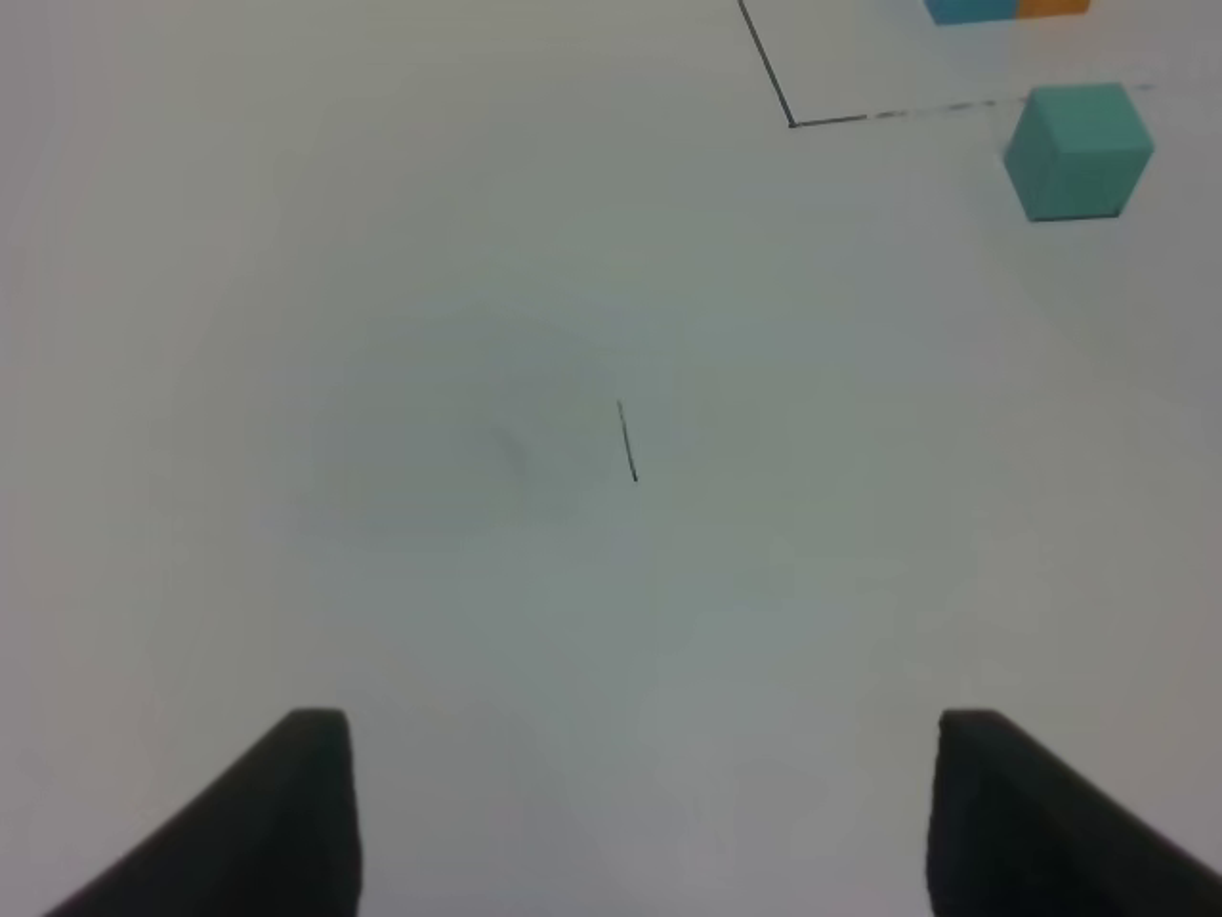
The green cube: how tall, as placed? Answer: About 1.5 in.
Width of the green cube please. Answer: About 2.3 in.
